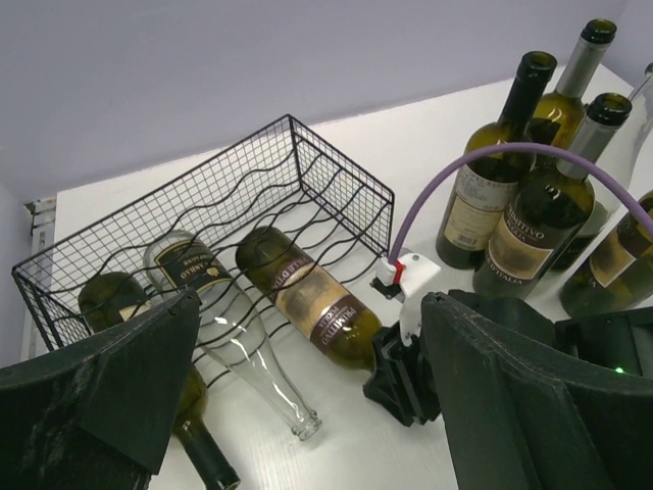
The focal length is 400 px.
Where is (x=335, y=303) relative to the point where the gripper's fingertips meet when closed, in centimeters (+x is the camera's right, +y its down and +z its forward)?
(1.3, 4.1, 29.3)

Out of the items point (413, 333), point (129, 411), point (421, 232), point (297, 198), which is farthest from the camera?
point (297, 198)

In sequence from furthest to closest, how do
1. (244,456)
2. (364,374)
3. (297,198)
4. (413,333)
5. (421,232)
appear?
(297,198) → (421,232) → (364,374) → (244,456) → (413,333)

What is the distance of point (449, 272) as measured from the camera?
0.561m

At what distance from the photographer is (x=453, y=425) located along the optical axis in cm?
11.6

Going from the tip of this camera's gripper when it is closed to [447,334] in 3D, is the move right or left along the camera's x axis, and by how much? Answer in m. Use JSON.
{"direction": "right", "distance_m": 0.042}

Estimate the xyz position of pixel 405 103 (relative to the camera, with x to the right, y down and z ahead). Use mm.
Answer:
(151, -288, 785)

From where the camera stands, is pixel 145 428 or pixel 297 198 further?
pixel 297 198

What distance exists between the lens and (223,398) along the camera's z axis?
18.63 inches

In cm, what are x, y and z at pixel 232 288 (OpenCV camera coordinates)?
(-11.6, 4.6, 47.9)

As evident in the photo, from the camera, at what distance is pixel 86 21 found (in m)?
0.515

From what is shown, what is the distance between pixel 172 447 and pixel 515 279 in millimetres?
434

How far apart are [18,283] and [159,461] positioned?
0.394 metres

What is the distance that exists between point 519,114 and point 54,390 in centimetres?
41.2

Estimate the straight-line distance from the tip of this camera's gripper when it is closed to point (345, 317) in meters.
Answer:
0.291

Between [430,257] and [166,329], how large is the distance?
0.496 metres

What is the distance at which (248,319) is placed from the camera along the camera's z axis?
469mm

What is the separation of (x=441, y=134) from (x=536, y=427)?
2.368 feet

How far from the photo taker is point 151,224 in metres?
0.626

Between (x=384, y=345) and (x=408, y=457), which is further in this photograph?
(x=408, y=457)

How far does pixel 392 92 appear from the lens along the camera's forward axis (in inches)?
29.88

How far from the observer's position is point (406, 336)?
0.353 metres

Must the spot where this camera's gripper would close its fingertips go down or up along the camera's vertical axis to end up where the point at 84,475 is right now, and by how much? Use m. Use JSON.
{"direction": "down", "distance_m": 0.027}

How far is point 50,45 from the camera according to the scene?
0.523 metres

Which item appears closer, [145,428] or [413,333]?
[145,428]

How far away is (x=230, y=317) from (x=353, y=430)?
189 millimetres

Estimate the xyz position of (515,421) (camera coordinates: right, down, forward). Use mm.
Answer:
(37, 34, 78)
